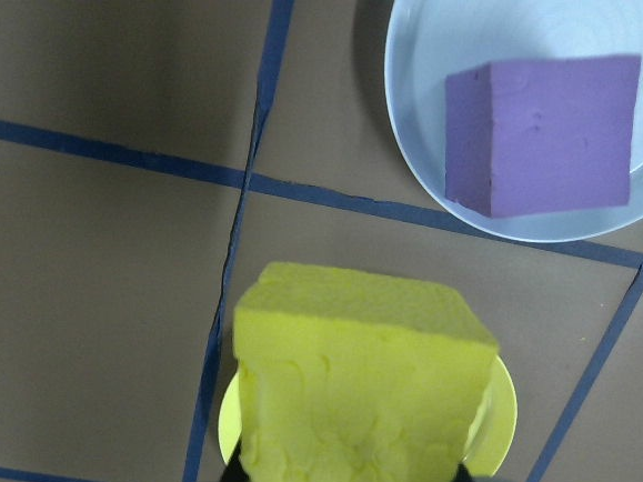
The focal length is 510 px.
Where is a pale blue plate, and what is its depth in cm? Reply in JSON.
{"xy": [436, 38], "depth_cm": 24.1}
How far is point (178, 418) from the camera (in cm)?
33.6
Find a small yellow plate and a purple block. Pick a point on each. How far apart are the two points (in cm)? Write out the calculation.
Small yellow plate: at (483, 460), depth ≈ 33.4 cm
Purple block: at (540, 128), depth ≈ 19.6 cm
Offset across the image ≈ 18.1 cm
Depth offset = 33.4 - 19.6 = 13.8 cm
Total distance = sqrt(offset across the image^2 + depth offset^2) = sqrt(18.1^2 + 13.8^2) = 22.8 cm
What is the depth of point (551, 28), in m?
0.243
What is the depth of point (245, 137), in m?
0.264
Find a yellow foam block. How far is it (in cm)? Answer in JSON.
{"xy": [365, 367], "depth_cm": 11.3}
